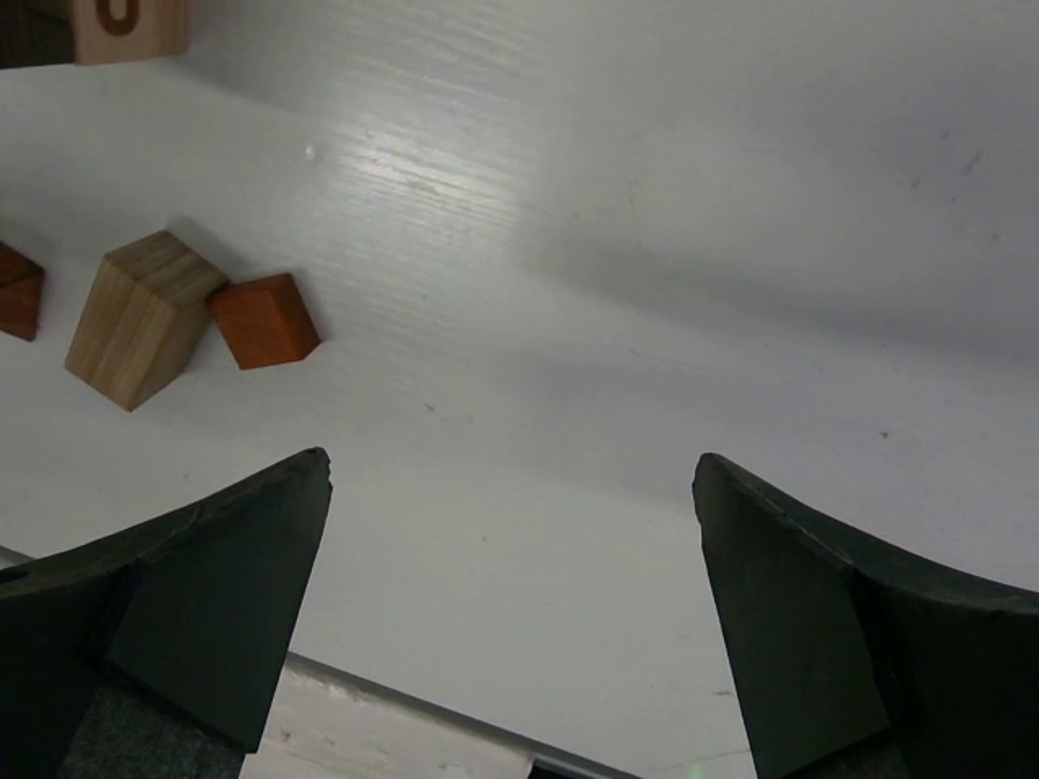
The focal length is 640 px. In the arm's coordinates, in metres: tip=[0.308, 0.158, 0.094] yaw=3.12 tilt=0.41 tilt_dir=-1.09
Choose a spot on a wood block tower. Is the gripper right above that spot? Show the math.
Wood block tower: at (146, 315)
Going straight down, the gripper lands at: (569, 323)
Offset right in the image: about -0.142 m
Offset up in the image: about 0.004 m
Image right, in the arm's axes = (cos(yaw), sin(yaw)) = (cos(3.12), sin(3.12)) = (-1.000, 0.022)
Image up, in the arm's axes = (-sin(yaw), cos(yaw)) = (-0.022, -1.000)
Move = offset right * image right + offset up * image up = -0.142 * (-1.000, 0.022) + 0.004 * (-0.022, -1.000) = (0.142, -0.007) m
New position = tip + move = (0.308, 0.158) + (0.142, -0.007) = (0.450, 0.151) m
Distance to move = sqrt(0.142^2 + (-0.007)^2) = 0.142 m
Lined up (within 0.02 m)? 0.142 >= 0.02, so no
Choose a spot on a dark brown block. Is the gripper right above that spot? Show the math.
Dark brown block: at (262, 315)
Going straight down, the gripper lands at: (569, 323)
Offset right in the image: about -0.109 m
Offset up in the image: about 0.000 m
Image right, in the arm's axes = (cos(yaw), sin(yaw)) = (cos(3.12), sin(3.12)) = (-1.000, 0.022)
Image up, in the arm's axes = (-sin(yaw), cos(yaw)) = (-0.022, -1.000)
Move = offset right * image right + offset up * image up = -0.109 * (-1.000, 0.022) + 0.000 * (-0.022, -1.000) = (0.109, -0.002) m
New position = tip + move = (0.308, 0.158) + (0.109, -0.002) = (0.417, 0.156) m
Distance to move = sqrt(0.109^2 + (-0.002)^2) = 0.109 m
Lined up (within 0.02 m)? 0.109 >= 0.02, so no
